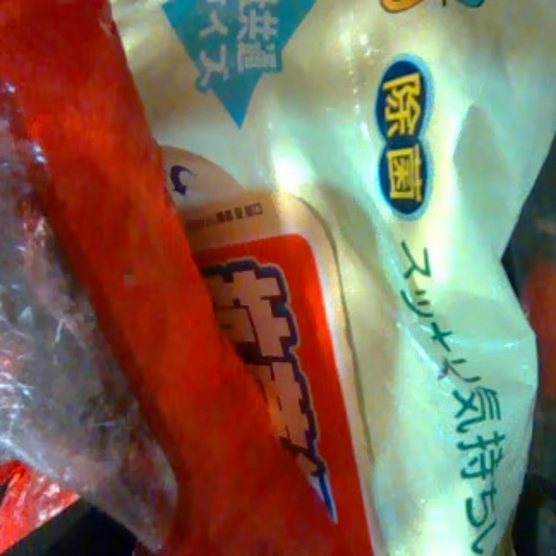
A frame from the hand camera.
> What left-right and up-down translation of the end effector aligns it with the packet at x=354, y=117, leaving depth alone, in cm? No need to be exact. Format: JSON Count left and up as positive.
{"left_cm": 0, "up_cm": 6}
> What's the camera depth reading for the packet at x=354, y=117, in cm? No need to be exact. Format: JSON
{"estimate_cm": 7}
